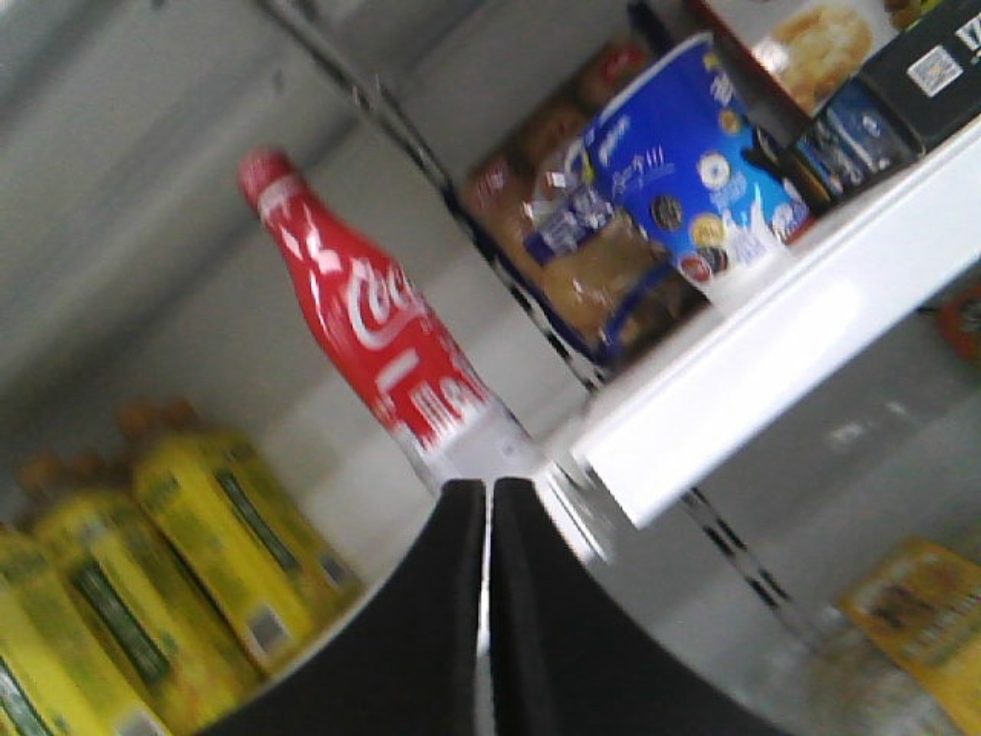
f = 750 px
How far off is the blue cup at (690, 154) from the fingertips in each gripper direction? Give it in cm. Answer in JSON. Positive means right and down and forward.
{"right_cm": 9.7, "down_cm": -2.7, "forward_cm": 26.3}

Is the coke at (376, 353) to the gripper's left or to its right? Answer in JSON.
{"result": "left"}

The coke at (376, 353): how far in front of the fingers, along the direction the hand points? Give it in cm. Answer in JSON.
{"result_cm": 22.1}

